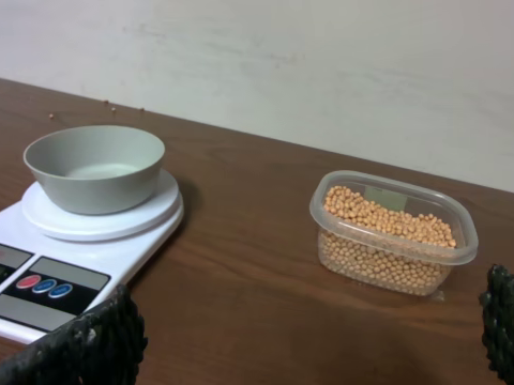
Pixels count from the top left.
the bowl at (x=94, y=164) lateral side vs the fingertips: left
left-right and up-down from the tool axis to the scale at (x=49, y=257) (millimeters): left 215 and down 101
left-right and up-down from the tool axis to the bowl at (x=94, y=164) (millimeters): left 229 and down 60
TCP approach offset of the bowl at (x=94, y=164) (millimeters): 283
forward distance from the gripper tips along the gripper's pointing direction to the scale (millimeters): 168
